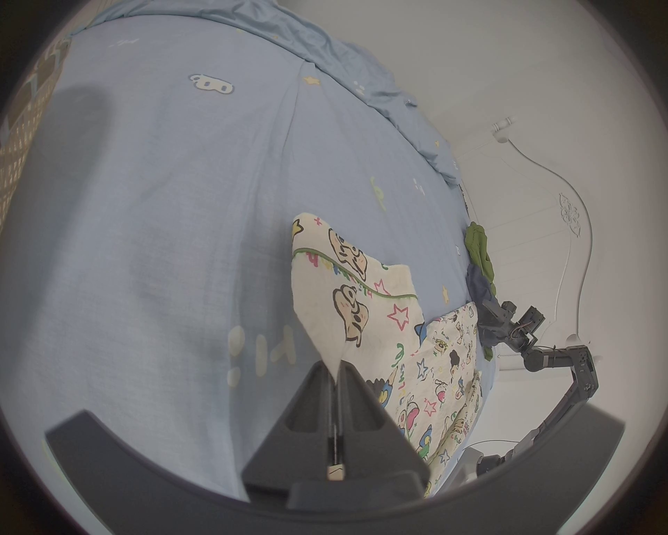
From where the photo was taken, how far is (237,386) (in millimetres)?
84

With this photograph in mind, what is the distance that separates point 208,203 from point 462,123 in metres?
1.733

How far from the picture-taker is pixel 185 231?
0.086m

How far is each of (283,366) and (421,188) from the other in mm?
443

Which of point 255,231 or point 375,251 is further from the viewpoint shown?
point 375,251

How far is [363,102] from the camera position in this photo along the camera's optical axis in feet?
1.113

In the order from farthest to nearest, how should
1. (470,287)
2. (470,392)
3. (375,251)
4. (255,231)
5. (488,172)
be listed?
1. (488,172)
2. (470,287)
3. (470,392)
4. (375,251)
5. (255,231)

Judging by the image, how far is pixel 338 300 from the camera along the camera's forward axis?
10.4cm

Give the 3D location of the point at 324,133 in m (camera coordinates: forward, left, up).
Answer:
(0.197, 0.011, 0.169)

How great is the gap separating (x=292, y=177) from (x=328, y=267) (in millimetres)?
93

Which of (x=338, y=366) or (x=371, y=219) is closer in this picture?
(x=338, y=366)

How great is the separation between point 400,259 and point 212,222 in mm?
209

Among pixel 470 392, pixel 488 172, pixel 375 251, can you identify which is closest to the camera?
pixel 375 251

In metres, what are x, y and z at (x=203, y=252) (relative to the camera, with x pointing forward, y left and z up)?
(0.091, 0.075, 0.009)

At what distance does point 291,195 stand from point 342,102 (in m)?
0.284

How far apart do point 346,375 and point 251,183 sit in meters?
0.138

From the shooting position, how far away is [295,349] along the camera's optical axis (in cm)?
11.2

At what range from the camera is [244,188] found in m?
0.116

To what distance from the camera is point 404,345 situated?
0.142m

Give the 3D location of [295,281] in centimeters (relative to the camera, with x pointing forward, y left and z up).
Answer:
(9.8, 2.1, -0.8)

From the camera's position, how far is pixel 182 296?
0.078 metres

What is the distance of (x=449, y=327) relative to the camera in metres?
0.282
